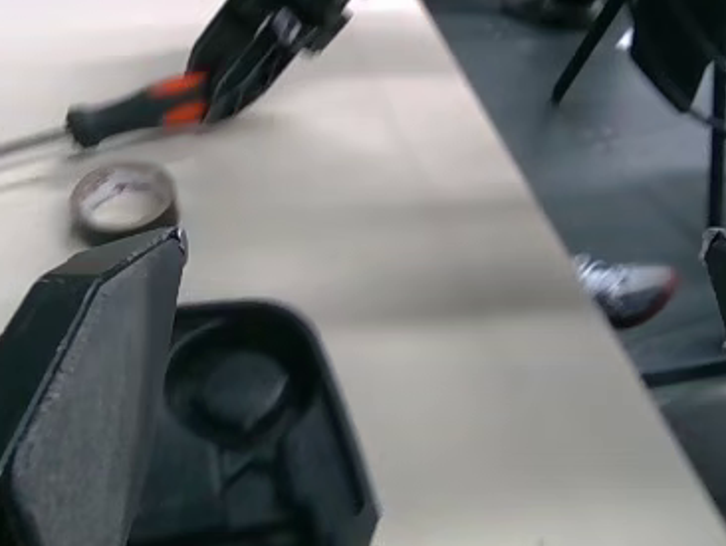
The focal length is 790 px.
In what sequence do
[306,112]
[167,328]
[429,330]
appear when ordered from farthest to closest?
[306,112] → [429,330] → [167,328]

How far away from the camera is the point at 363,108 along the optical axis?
18.36 inches

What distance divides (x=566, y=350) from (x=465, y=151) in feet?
0.47

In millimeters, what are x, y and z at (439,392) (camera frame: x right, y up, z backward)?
(31, -49, -329)

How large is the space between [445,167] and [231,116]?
12.8cm

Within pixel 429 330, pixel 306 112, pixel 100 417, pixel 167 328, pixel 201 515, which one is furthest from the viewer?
pixel 306 112

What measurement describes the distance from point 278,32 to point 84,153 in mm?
125

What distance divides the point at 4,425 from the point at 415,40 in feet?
1.62

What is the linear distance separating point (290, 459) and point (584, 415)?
0.12 m

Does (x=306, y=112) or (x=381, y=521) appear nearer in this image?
(x=381, y=521)

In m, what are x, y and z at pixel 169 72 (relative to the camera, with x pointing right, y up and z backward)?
(-0.120, 0.124, -0.480)

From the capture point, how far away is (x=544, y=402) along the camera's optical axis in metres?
0.33

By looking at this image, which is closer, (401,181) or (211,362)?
(211,362)

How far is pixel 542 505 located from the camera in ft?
0.97

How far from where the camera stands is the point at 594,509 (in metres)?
0.30

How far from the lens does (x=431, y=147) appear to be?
1.457 ft

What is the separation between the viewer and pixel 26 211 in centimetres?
39.1

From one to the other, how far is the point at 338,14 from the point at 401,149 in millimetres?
85

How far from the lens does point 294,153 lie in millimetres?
433

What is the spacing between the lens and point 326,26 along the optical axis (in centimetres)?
40.0

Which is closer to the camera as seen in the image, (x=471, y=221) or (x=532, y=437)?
(x=532, y=437)

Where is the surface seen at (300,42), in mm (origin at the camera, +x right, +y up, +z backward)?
(-33, 121, -408)

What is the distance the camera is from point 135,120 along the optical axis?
427 mm
